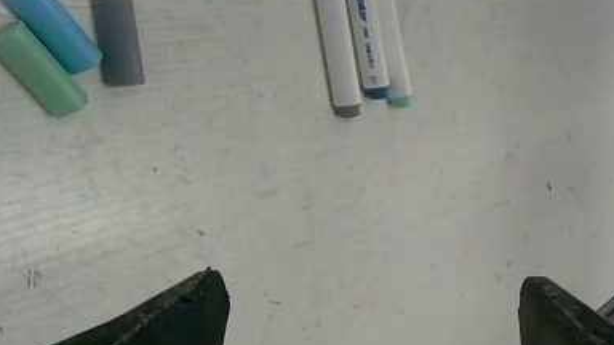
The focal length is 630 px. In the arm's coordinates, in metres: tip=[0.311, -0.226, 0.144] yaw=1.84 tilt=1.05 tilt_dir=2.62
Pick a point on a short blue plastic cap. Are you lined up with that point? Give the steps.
Short blue plastic cap: pixel (50, 2)
Going straight down, the gripper lands at: (105, 213)
Error right in the image ≈ -0.015 m
Error up in the image ≈ 0.072 m
Image right, in the arm's axes = (cos(yaw), sin(yaw)) = (cos(1.84), sin(1.84)) = (-0.266, 0.964)
Image up, in the arm's axes = (-sin(yaw), cos(yaw)) = (-0.964, -0.266)
Move = error right × image right + error up × image up = -0.015 × (-0.266, 0.964) + 0.072 × (-0.964, -0.266) = (-0.065, -0.034) m
Goal = tip + move = (0.311, -0.226) + (-0.065, -0.034) = (0.246, -0.260) m
Length of the move = √((-0.065)² + (-0.034)²) = 0.073 m
Lined up (within 0.02 m)? 0.073 ≥ 0.02, so no
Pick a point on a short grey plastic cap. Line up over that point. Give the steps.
Short grey plastic cap: pixel (115, 39)
Going straight down, the gripper lands at: (105, 213)
Error right in the image ≈ 0.006 m
Error up in the image ≈ 0.062 m
Image right, in the arm's axes = (cos(yaw), sin(yaw)) = (cos(1.84), sin(1.84)) = (-0.266, 0.964)
Image up, in the arm's axes = (-sin(yaw), cos(yaw)) = (-0.964, -0.266)
Move = error right × image right + error up × image up = 0.006 × (-0.266, 0.964) + 0.062 × (-0.964, -0.266) = (-0.061, -0.011) m
Goal = tip + move = (0.311, -0.226) + (-0.061, -0.011) = (0.250, -0.237) m
Length of the move = √((-0.061)² + (-0.011)²) = 0.062 m
Lined up to begin with (within 0.02 m)? 0.062 ≥ 0.02, so no
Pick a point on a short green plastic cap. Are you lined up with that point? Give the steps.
Short green plastic cap: pixel (37, 69)
Going straight down, the gripper lands at: (105, 213)
Error right in the image ≈ -0.021 m
Error up in the image ≈ 0.051 m
Image right, in the arm's axes = (cos(yaw), sin(yaw)) = (cos(1.84), sin(1.84)) = (-0.266, 0.964)
Image up, in the arm's axes = (-sin(yaw), cos(yaw)) = (-0.964, -0.266)
Move = error right × image right + error up × image up = -0.021 × (-0.266, 0.964) + 0.051 × (-0.964, -0.266) = (-0.044, -0.034) m
Goal = tip + move = (0.311, -0.226) + (-0.044, -0.034) = (0.267, -0.260) m
Length of the move = √((-0.044)² + (-0.034)²) = 0.056 m
Lined up (within 0.02 m)? 0.056 ≥ 0.02, so no
